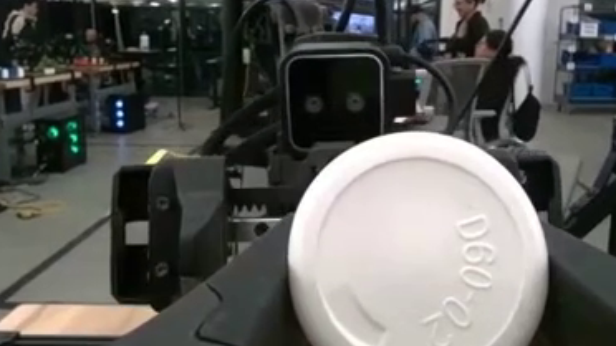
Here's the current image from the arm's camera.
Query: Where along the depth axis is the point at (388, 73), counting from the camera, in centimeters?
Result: The point at (388, 73) appears at a camera distance of 23.5 centimeters.
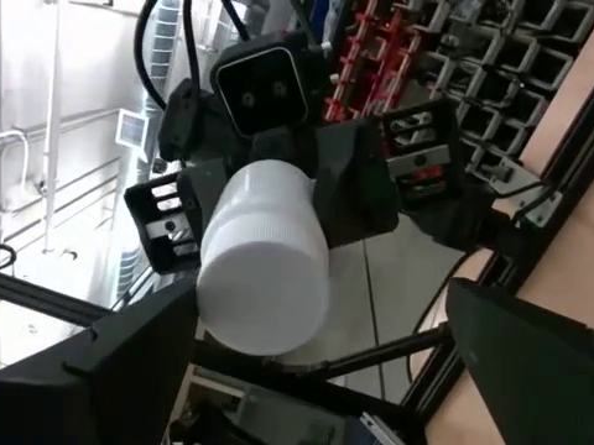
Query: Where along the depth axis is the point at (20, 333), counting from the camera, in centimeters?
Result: The point at (20, 333) appears at a camera distance of 316.4 centimeters.
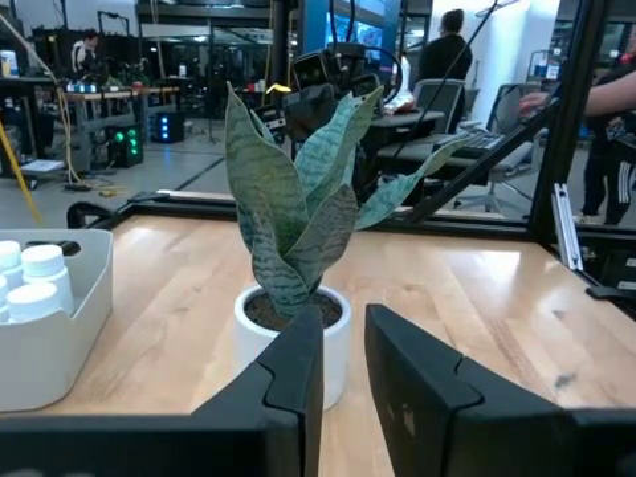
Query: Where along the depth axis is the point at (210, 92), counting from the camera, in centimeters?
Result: The point at (210, 92) appears at a camera distance of 507.2 centimeters.
